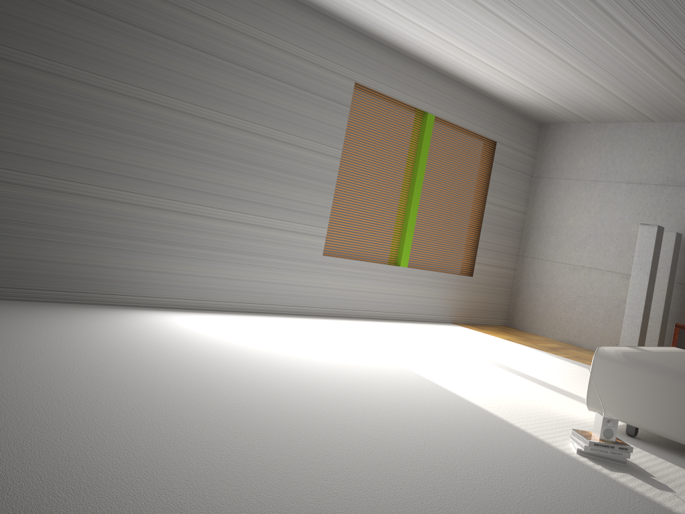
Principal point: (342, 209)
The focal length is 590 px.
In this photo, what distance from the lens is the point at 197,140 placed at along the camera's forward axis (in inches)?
209

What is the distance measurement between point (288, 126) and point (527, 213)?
4641 mm

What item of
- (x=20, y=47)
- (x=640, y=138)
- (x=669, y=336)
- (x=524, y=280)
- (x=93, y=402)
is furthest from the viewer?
(x=524, y=280)

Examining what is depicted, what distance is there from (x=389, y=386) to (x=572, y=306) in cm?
518

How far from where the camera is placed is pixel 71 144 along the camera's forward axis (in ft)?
15.1

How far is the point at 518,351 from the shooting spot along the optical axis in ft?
21.9

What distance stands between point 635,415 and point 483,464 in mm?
1523

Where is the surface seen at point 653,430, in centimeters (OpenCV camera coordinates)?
(194, 138, 369)

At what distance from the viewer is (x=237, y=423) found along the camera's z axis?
277cm

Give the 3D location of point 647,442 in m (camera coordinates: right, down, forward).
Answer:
(1.96, 1.49, 3.80)

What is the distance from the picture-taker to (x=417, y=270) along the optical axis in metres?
7.49

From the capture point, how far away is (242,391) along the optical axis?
3278mm

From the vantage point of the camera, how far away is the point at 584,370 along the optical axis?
6.18 m

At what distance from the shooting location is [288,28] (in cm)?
584

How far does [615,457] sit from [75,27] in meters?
4.68

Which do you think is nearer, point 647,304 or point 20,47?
point 20,47

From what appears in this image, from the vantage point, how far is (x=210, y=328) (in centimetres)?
476

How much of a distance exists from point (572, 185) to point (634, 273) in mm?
2045

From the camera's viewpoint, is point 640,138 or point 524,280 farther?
point 524,280

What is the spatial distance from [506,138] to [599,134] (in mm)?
1305

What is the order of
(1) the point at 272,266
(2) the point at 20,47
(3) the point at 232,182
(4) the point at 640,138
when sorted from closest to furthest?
(2) the point at 20,47, (3) the point at 232,182, (1) the point at 272,266, (4) the point at 640,138

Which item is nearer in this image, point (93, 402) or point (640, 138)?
point (93, 402)

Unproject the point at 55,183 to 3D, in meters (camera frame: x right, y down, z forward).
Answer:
(-2.21, -0.20, 4.56)
